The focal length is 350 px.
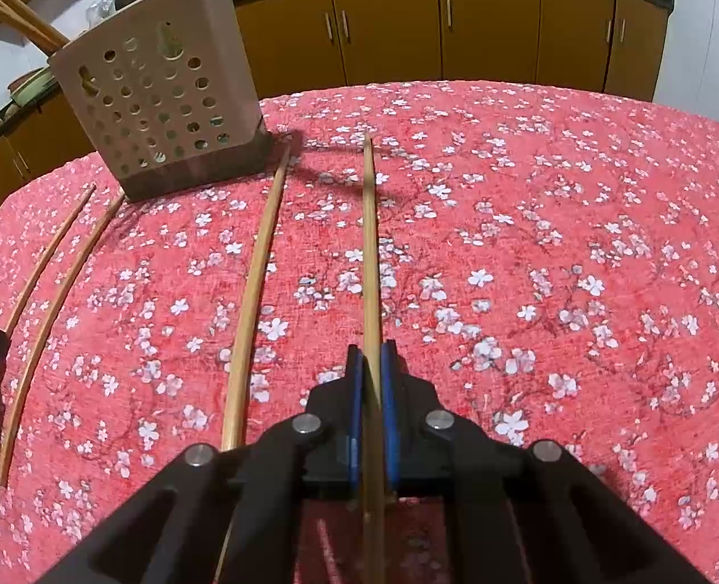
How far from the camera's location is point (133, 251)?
0.20 m

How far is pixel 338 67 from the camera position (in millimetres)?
1113

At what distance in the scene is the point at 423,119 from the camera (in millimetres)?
246

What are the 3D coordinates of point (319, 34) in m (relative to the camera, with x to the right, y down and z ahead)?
(-0.154, -0.923, 1.001)

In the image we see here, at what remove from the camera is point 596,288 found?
13.5 centimetres

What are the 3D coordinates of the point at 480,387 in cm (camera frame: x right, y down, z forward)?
(4.4, 3.6, 12.0)

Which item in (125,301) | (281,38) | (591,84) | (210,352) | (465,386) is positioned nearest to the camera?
(465,386)

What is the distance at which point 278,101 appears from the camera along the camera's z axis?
0.982 ft

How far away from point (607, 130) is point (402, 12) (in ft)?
3.66

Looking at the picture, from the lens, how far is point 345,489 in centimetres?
6.7

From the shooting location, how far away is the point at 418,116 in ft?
0.82

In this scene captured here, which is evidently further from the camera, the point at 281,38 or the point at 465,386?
the point at 281,38

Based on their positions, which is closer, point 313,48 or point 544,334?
point 544,334

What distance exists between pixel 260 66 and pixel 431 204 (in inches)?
50.33

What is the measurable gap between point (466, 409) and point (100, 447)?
0.538 ft

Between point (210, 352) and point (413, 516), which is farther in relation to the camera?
point (210, 352)

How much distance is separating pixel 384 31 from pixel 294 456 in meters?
1.35

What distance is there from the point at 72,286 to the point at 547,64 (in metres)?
1.61

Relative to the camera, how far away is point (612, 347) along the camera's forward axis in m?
0.12

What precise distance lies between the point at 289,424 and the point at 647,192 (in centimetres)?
25.5

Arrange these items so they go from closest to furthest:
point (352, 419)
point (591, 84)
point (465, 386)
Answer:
1. point (352, 419)
2. point (465, 386)
3. point (591, 84)

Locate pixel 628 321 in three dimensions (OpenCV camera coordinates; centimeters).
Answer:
(12.1, 1.5, 12.2)

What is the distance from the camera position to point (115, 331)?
0.517 ft
